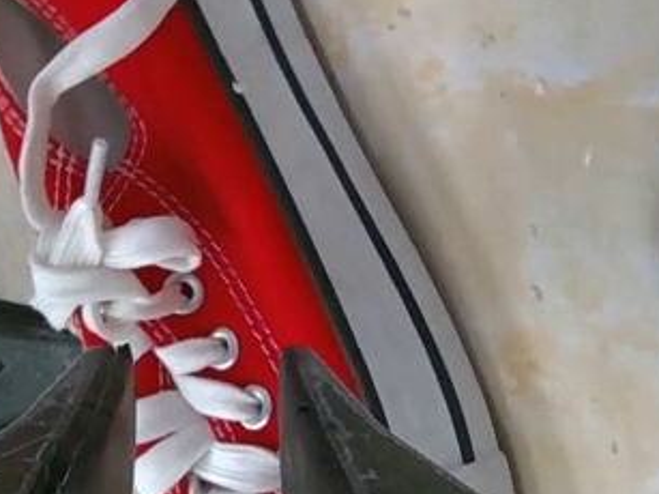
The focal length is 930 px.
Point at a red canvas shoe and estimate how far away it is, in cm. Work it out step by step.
Location: (222, 254)
Opposite edges: (52, 320), (371, 170)
Size in the image = sqrt((371 - 52)^2 + (320 - 170)^2) = 353 px
Physical size ≈ 8.0 cm
Depth = focal length * physical size / size in the image = 930 * 8.0 / 353 = 21.1 cm
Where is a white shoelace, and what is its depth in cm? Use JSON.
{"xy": [89, 258], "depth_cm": 20.2}
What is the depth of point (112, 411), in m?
0.118
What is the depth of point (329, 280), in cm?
18.5
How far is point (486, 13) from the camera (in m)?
0.169
